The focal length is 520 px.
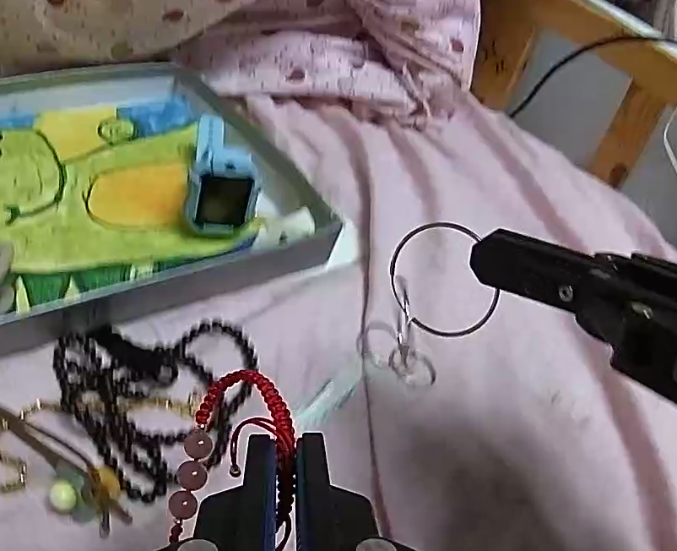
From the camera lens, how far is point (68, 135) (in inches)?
13.82

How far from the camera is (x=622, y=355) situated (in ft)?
0.397

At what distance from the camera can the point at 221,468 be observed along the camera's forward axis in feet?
0.670

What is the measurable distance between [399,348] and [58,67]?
0.348 metres

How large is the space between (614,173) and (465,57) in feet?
0.727

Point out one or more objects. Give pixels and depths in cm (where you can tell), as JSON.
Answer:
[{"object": "red cord bracelet", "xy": [245, 414]}, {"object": "black bead necklace", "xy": [140, 389]}, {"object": "gold chain", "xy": [6, 459]}, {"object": "grey box", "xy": [40, 330], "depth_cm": 20.8}, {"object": "blue watch", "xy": [215, 188], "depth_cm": 29.0}, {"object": "wooden bed rail", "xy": [638, 84], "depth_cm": 48.8}]

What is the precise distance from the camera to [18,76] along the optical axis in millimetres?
338

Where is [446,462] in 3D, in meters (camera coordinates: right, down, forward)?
(0.055, 0.091, 0.242)

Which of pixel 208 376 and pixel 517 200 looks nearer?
pixel 208 376

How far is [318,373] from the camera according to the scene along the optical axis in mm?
262

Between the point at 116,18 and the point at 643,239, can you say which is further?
the point at 643,239

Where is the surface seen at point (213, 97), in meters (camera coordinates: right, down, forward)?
(-0.101, -0.149, 0.405)

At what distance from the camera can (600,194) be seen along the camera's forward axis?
0.518 metres

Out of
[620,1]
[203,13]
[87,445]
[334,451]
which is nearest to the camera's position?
[87,445]

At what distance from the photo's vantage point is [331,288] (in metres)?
0.313

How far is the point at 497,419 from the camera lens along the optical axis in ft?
0.895

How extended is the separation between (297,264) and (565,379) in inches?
7.34

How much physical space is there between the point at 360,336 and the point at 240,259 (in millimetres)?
81
